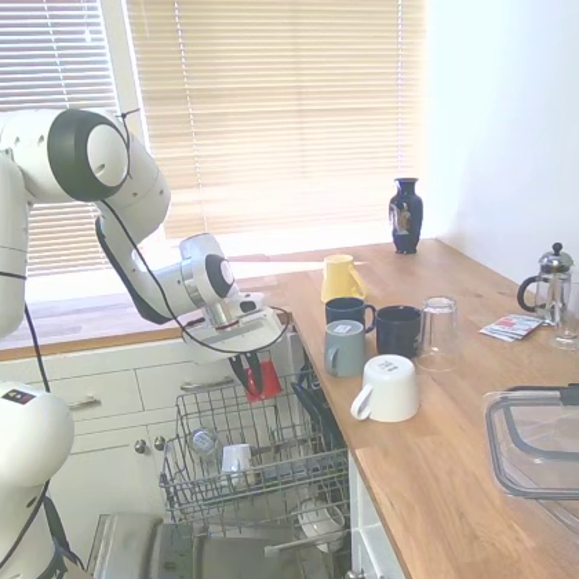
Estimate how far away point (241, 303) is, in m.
1.081
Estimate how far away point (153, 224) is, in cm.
81.7
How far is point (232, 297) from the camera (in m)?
1.087
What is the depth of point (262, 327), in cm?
110.9
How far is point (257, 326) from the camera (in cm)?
111.2
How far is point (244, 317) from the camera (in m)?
1.094
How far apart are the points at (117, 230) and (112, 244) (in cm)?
4.0
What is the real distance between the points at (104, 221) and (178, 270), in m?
0.180
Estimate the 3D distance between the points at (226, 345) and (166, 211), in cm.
37.4
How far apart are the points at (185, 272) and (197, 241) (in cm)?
9.3
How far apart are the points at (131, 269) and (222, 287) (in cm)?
16.1
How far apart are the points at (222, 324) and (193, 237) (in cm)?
18.2
